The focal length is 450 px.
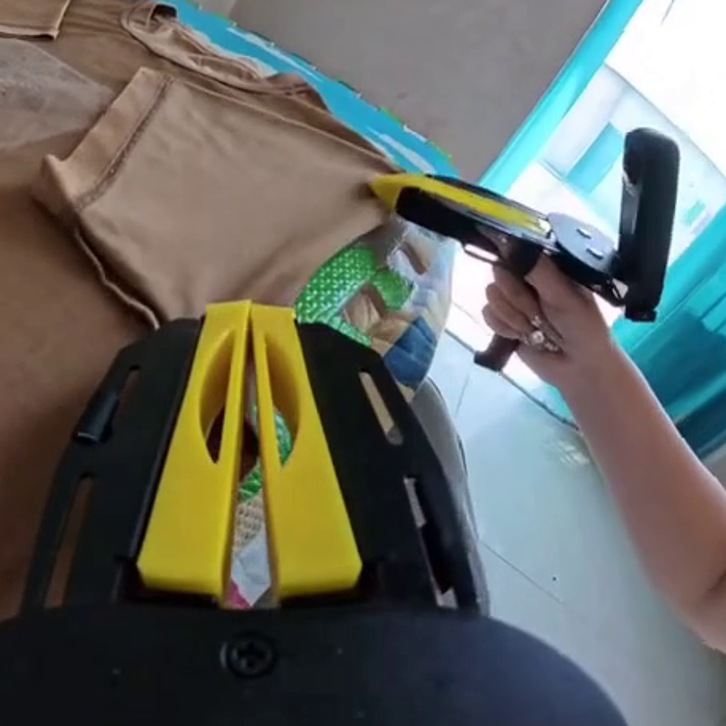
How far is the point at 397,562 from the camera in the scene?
6.9cm

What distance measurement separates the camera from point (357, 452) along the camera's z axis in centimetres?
8.4

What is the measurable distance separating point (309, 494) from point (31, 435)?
0.373ft

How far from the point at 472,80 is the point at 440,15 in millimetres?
226

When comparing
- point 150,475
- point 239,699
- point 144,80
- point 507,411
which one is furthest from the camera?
point 507,411

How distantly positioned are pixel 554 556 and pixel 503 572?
29.7 cm

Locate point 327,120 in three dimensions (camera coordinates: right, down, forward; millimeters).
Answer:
(-28, -241, 406)

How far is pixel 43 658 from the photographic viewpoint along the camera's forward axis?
0.134ft

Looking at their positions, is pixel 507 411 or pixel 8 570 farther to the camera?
pixel 507 411

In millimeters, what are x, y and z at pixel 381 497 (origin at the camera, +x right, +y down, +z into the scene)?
(4, 23, 78)

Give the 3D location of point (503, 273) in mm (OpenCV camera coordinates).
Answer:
(94, -56, 287)

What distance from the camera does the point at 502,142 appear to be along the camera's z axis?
1293 millimetres

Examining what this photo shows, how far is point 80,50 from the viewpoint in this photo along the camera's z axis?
0.919 feet

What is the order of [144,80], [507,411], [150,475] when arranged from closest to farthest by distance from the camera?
1. [150,475]
2. [144,80]
3. [507,411]

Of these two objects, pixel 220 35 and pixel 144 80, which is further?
pixel 220 35

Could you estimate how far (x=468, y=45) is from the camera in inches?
44.80

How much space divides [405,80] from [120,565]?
1.52 metres

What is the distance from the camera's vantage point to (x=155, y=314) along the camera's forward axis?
0.596 feet

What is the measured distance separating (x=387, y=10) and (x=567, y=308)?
1.35 metres

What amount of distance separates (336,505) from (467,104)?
1.47 meters

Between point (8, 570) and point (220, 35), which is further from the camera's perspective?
point (220, 35)

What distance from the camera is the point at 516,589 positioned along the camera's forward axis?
4.085ft

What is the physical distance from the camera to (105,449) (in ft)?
0.24
